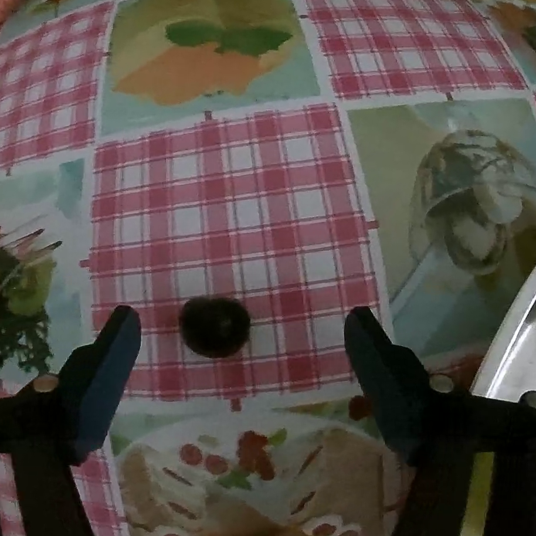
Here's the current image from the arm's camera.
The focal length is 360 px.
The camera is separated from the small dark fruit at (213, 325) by 4.7 inches.
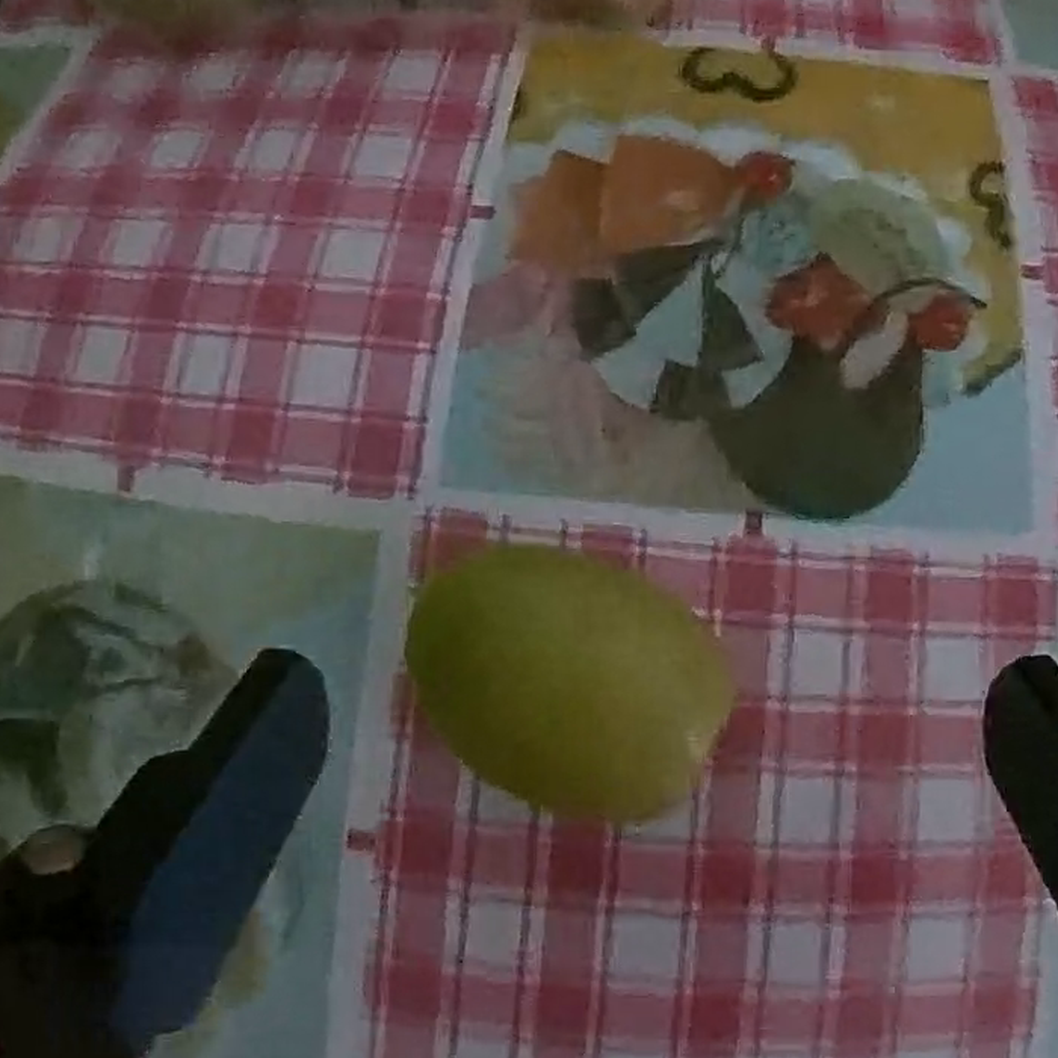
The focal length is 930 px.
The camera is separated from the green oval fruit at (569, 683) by 4.8 inches.
